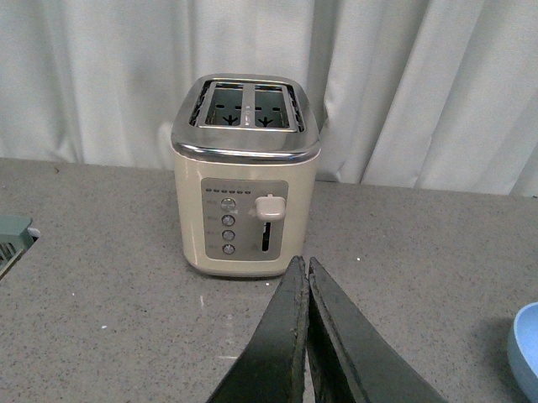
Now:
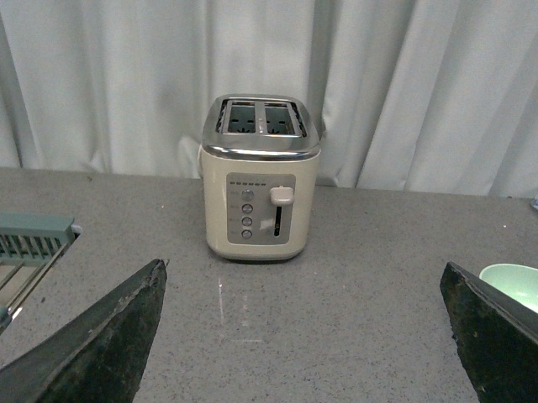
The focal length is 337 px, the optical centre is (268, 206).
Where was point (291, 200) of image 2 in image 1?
[281, 214]
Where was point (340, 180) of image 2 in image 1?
[343, 175]
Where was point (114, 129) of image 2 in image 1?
[83, 113]
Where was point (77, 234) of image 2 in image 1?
[35, 238]
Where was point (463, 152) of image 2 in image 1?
[486, 146]
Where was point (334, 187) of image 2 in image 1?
[335, 183]
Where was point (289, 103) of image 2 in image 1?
[285, 86]
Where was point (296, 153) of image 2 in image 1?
[289, 154]
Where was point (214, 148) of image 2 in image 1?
[186, 146]
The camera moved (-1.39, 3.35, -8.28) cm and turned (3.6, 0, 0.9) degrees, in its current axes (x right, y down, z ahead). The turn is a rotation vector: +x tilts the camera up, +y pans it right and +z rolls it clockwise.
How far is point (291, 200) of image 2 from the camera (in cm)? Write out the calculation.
In image 1: (281, 214)
Lens distortion: small
With the camera's turn undone = (281, 214) rotated by (-3.6, 0, -0.9) degrees = (281, 235)
Shift in y = 235 − 200 = 35 px
Pixels from centre = 235 − 206 = 29 px
Depth = (focal length × move down − pixels from centre × move ahead) ÷ shift = (337 × 3.35 − 29 × (-8.28)) ÷ 35 = (1128.95 − (-240.12)) ÷ 35 = 1369.07 ÷ 35 = 39.1 cm
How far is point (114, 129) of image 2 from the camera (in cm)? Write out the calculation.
In image 1: (83, 113)
Lens distortion: small
With the camera's turn undone = (83, 113) rotated by (-3.6, 0, -0.9) degrees = (84, 138)
Shift in x = 84 − 114 = -30 px
Pixels from centre = 84 − 268 = -184 px
Depth = (focal length × move right − pixels from centre × move ahead) ÷ shift = (337 × (-1.39) − (-184) × (-8.28)) ÷ (-30) = (-468.43 − 1523.52) ÷ (-30) = -1991.95 ÷ (-30) = 66.4 cm
